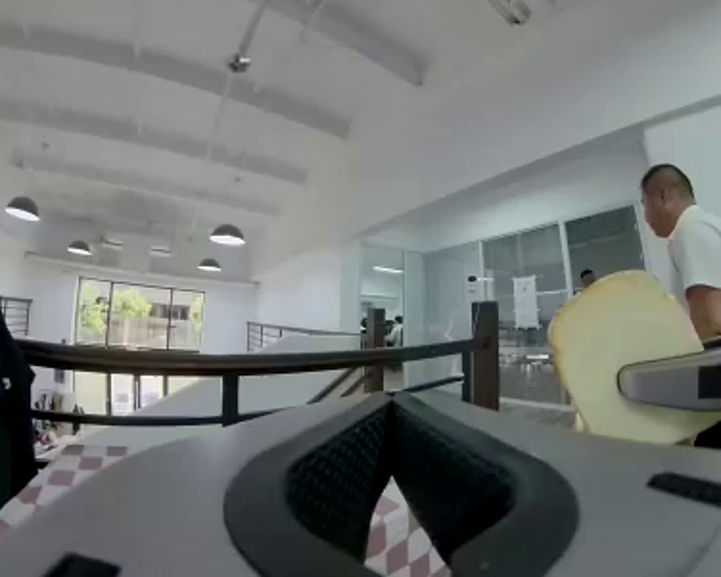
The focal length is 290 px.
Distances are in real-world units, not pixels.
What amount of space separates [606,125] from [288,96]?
316.8cm

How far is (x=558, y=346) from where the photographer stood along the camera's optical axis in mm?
194

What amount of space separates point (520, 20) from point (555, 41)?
294 mm

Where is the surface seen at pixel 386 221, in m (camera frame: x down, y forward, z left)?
(-0.671, 2.820, -0.254)

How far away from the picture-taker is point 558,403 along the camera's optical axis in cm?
293.8

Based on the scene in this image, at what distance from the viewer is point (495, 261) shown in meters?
3.663

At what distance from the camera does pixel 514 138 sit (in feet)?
5.390

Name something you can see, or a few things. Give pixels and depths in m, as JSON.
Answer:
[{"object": "bread", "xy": [620, 344], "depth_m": 0.161}]

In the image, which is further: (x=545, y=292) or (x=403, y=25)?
(x=545, y=292)

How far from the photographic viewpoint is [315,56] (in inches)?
91.79

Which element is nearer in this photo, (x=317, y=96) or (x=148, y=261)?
(x=317, y=96)

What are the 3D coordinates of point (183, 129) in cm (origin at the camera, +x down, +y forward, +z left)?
(-209.4, 331.4, 247.2)

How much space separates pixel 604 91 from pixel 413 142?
172.9 cm

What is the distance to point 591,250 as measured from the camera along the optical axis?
8.861ft

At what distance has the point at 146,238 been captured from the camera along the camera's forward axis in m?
5.331

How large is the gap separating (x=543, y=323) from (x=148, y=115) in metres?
5.622

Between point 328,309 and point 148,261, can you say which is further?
point 148,261

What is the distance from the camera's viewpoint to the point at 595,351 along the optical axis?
174 mm
